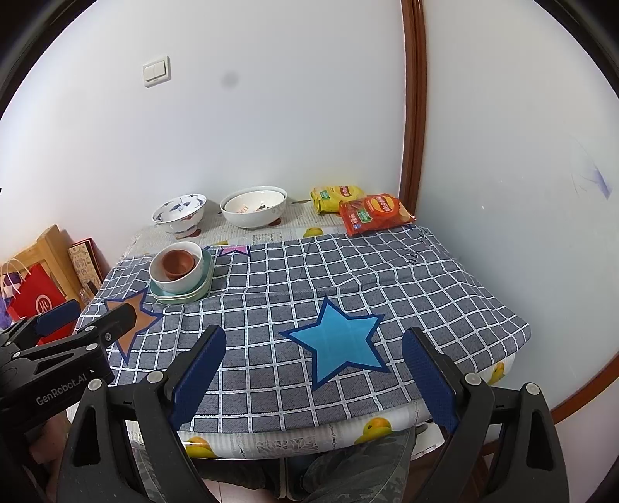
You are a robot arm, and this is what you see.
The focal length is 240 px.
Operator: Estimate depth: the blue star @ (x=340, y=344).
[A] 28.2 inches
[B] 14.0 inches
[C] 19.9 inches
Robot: B
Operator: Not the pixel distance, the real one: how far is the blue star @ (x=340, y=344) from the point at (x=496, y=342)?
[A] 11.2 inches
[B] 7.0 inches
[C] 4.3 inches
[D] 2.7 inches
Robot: A
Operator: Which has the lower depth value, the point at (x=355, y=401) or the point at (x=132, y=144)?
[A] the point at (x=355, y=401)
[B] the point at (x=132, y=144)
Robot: A
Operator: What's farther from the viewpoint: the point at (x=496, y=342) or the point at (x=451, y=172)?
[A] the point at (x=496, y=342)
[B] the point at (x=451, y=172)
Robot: B
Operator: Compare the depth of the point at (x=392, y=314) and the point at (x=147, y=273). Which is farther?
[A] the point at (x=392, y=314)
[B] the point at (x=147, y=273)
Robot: B
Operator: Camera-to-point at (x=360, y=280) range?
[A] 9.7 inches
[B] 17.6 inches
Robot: B
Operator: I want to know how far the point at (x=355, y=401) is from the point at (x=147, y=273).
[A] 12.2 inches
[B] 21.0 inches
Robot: B
